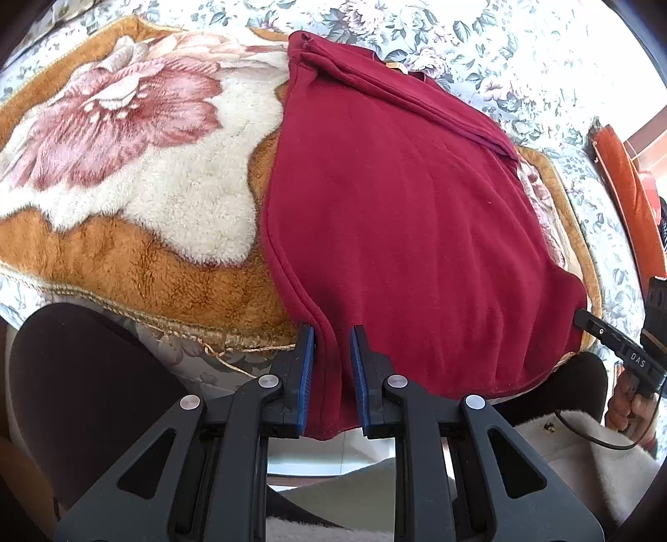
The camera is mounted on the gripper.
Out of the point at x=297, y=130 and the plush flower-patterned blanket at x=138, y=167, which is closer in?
the plush flower-patterned blanket at x=138, y=167
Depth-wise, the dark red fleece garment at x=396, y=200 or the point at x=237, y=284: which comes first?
The nearer one is the point at x=237, y=284.
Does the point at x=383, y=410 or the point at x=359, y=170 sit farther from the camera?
The point at x=359, y=170.
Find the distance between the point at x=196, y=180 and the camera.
Its depth is about 5.8 in.
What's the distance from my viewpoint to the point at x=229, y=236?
It's 5.8 in away.
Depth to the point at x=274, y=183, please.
Approximately 6.3 in.
